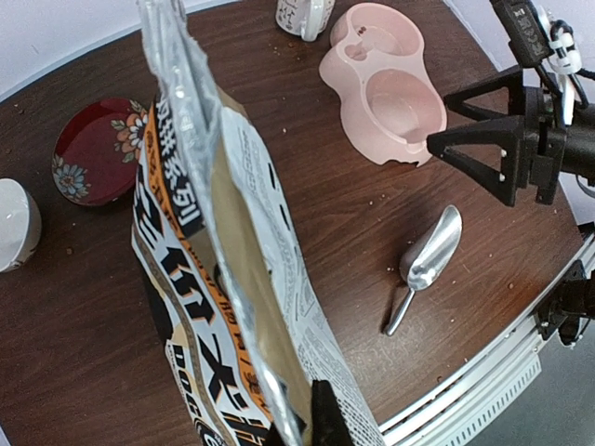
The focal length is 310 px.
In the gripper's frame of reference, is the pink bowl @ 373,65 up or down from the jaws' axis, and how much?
Move 5.5 inches up.
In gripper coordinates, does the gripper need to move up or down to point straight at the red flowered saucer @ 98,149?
Move up.
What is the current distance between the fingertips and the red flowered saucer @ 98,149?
Looks like 16.2 inches.
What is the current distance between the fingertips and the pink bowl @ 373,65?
Looks like 17.1 inches.
